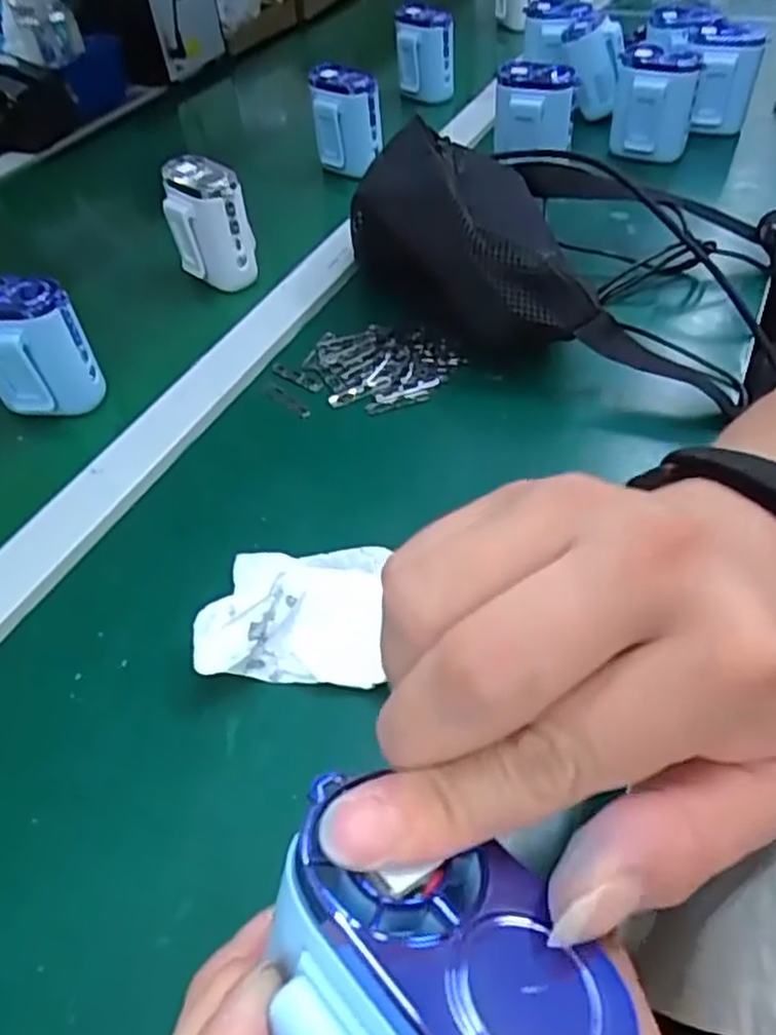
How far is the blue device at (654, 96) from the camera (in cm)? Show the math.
Edges: (663, 49), (642, 162)
Real size ≈ 10.1 cm
Size in pixels = √((663 − 642)² + (162 − 49)²) = 115 px
Focal length ≈ 730 px
Depth = focal length × real size ÷ size in pixels = 730 × 10.1 ÷ 115 = 64.1 cm
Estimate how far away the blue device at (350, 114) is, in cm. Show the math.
Edges: (342, 66), (352, 178)
Real size ≈ 10.7 cm
Size in pixels = √((352 − 342)² + (178 − 66)²) = 112 px
Depth = focal length × real size ÷ size in pixels = 730 × 10.7 ÷ 112 = 69.7 cm
